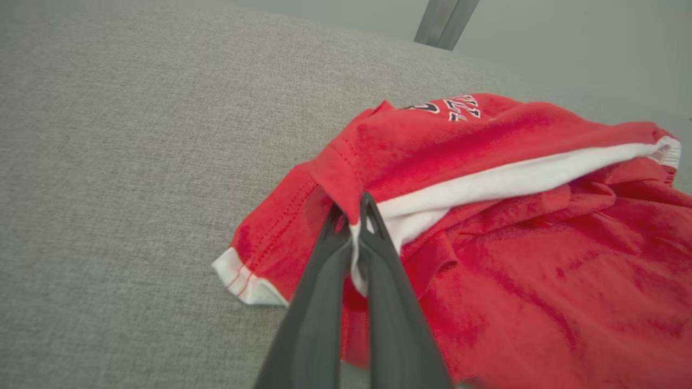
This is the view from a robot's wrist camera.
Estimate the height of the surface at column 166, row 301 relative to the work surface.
It's 0.0 centimeters up.

